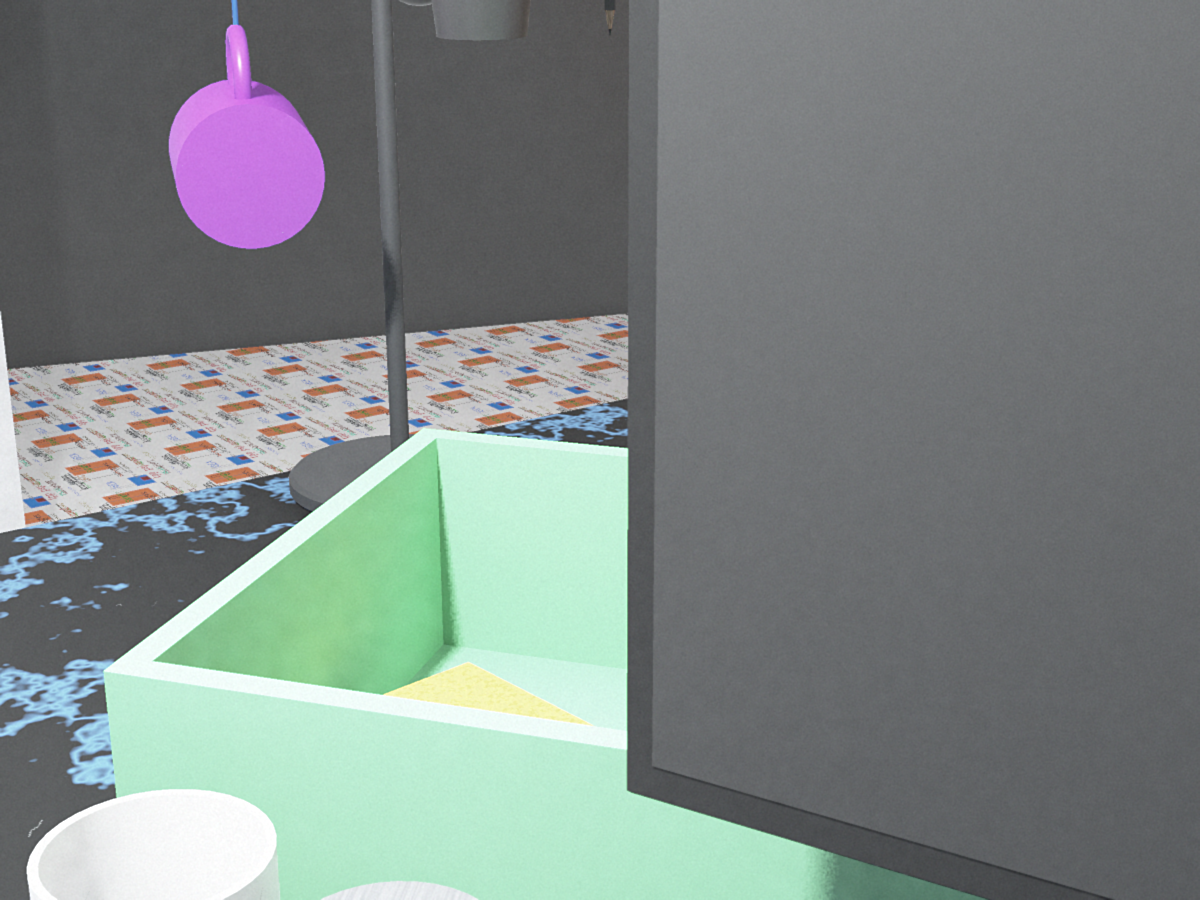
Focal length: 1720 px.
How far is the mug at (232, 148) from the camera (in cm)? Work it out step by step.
True size ≈ 10.3 cm
Opposite edges: (196, 92), (290, 236)
Size in the image = sqrt((290 - 196)^2 + (236 - 92)^2) = 172 px
Depth = focal length * true size / size in the image = 1720 * 10.3 / 172 = 103.0 cm
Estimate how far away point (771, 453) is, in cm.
45.6
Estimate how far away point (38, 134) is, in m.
3.500
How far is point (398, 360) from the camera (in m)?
1.134
